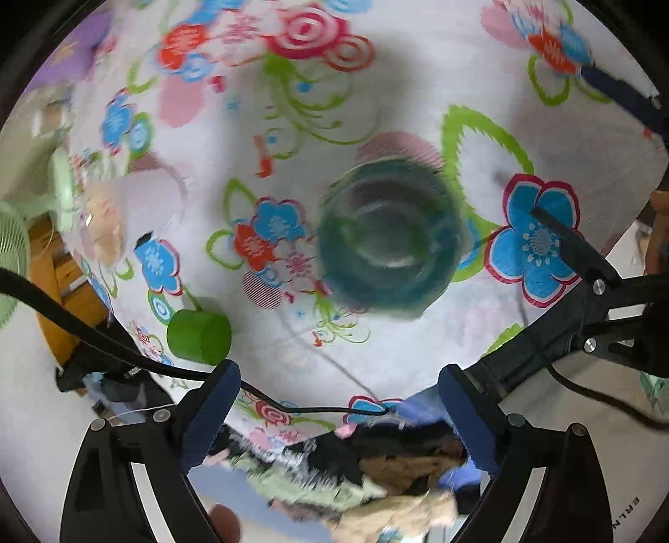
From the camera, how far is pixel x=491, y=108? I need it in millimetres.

Looks like 106 mm.

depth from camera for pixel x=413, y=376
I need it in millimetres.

Looks like 216 mm.

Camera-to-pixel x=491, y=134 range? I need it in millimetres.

Around 115 mm.

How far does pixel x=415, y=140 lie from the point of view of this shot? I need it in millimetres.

I'd say 132 mm.

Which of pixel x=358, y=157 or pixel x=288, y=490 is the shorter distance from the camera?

Looks like pixel x=358, y=157.

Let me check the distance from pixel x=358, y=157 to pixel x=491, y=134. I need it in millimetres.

About 88 mm, straight-line.

